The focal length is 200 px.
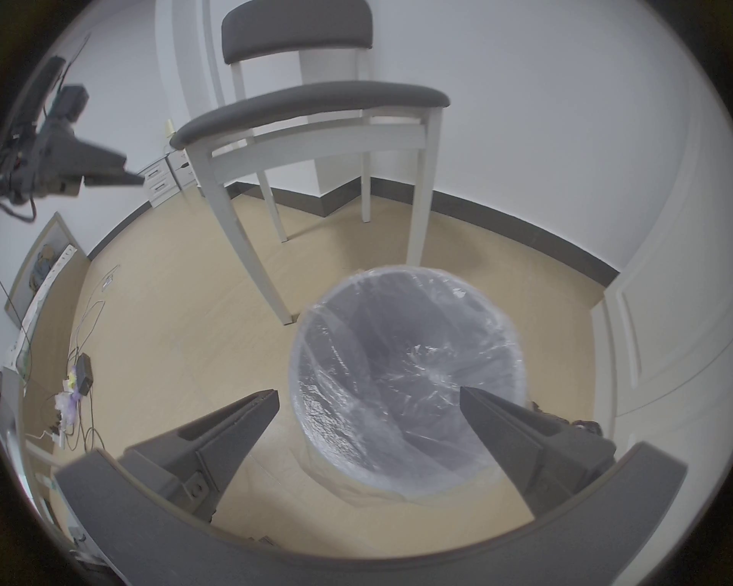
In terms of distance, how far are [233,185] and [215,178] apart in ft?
3.845

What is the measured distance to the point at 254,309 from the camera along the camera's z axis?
50.9cm

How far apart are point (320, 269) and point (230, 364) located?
1.193 feet

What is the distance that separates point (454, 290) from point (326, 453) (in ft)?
0.731

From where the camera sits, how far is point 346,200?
856 millimetres

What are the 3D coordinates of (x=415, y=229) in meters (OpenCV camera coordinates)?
(0.101, -0.131, 0.389)

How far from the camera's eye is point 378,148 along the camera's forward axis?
0.813ft

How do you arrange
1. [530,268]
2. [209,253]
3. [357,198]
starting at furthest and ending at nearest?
[357,198]
[209,253]
[530,268]

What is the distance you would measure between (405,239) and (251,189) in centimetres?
96.3

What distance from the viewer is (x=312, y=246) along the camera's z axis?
67.2 centimetres

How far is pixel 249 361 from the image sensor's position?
41.2 centimetres

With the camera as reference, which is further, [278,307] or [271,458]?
[278,307]

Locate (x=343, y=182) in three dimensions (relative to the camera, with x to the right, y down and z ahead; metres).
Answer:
(-0.099, -0.486, 0.790)

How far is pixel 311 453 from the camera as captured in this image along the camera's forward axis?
11.58 inches

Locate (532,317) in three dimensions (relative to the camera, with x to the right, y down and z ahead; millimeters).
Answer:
(462, 66, 449)

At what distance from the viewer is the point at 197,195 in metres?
1.285

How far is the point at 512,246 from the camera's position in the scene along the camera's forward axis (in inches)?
25.40

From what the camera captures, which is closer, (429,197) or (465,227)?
(429,197)

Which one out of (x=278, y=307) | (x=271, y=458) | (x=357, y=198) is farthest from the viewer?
(x=357, y=198)

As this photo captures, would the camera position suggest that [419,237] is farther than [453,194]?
No

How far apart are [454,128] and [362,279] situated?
0.700m

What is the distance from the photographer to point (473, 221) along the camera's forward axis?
73.0 cm

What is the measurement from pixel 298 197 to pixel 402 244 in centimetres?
50.9
